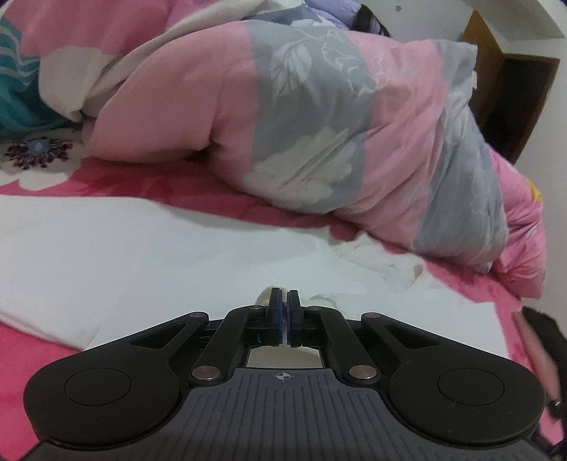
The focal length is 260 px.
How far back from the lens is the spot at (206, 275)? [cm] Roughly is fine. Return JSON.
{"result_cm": 23}

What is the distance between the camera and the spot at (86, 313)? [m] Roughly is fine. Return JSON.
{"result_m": 0.14}

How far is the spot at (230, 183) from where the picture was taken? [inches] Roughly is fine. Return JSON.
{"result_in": 13}

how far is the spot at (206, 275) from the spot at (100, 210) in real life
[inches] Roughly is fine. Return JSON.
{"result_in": 5}

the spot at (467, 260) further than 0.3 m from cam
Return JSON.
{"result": true}

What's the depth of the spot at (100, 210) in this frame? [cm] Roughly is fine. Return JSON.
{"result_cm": 22}

